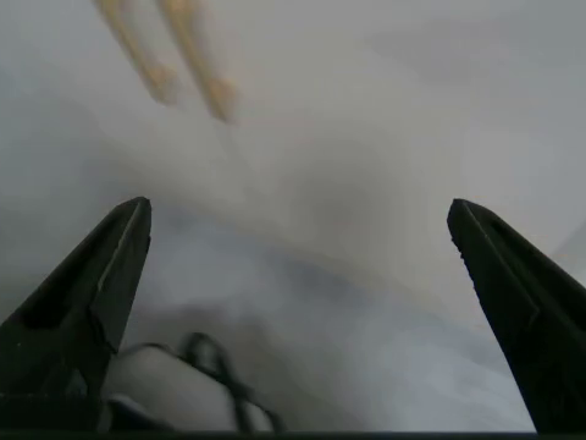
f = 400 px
From where the picture was taken, the spot at (427, 402) is about 758 millimetres away.
From the lens, the spot at (260, 380) is about 828 millimetres away.
From where the picture was taken, the spot at (200, 270) is about 956 millimetres away.
The range from the camera to the spot at (243, 341) is 866 millimetres.
